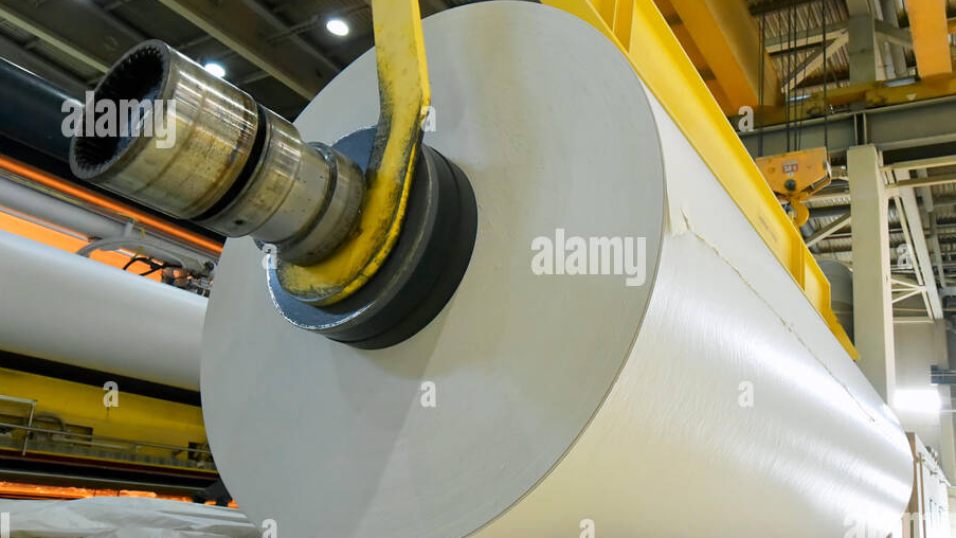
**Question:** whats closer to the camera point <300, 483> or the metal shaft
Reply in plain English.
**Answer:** Between point <300, 483> and the metal shaft, the one more in the foreground is the metal shaft.

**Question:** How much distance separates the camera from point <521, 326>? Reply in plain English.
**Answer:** The camera sees point <521, 326> at a depth of 3.15 meters.

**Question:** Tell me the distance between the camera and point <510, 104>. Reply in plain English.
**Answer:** From the viewpoint of this photo, point <510, 104> is 3.45 meters away.

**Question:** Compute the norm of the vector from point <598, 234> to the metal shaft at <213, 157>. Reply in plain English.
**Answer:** The distance separating point <598, 234> and the metal shaft at <213, 157> is roughly 1.45 meters.

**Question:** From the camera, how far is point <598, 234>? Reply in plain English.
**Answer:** The photo places point <598, 234> at a depth of 3.11 meters.

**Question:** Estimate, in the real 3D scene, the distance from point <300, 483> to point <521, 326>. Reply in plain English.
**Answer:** The distance separating point <300, 483> and point <521, 326> is roughly 1.27 meters.

